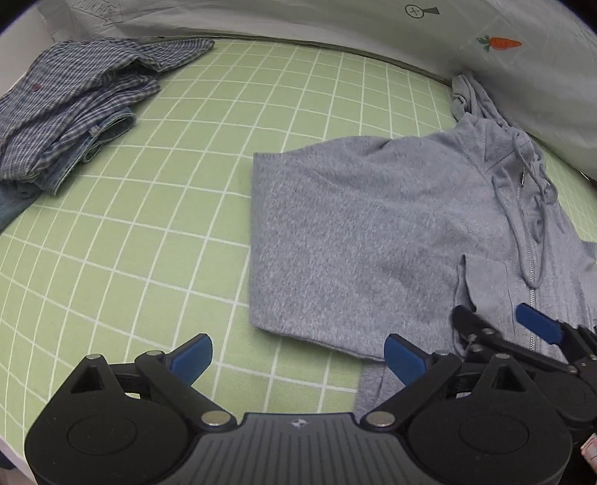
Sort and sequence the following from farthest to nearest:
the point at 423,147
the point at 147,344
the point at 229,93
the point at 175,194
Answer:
the point at 229,93
the point at 423,147
the point at 175,194
the point at 147,344

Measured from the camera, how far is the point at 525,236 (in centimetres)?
24.9

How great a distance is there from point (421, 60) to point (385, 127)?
0.701ft

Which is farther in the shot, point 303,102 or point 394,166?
point 303,102

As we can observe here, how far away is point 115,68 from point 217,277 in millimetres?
298

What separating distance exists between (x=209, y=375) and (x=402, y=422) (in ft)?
0.524

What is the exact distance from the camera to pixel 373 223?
0.223 m

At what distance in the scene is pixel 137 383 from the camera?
79 millimetres

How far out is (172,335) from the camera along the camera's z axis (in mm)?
189

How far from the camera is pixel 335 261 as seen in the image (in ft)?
0.705

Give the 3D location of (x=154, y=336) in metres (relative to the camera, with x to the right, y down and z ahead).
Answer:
(-0.112, 0.052, 0.187)

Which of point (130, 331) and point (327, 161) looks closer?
point (130, 331)

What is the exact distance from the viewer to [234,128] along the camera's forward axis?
0.269 meters

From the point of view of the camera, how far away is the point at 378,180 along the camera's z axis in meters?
0.250

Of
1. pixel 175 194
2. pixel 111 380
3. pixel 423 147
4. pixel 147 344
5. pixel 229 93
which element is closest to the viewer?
pixel 111 380

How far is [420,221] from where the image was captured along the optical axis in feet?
0.711

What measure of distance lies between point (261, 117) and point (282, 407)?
11.40 inches

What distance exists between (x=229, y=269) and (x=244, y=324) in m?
0.046

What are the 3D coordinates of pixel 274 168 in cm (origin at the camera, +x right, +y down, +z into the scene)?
(-2.3, -8.8, 23.3)

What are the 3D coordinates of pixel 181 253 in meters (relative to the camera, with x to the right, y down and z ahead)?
(-0.097, -0.013, 0.213)

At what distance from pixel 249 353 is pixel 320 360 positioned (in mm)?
52

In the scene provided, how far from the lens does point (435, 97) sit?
35.0cm

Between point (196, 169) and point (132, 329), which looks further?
point (196, 169)
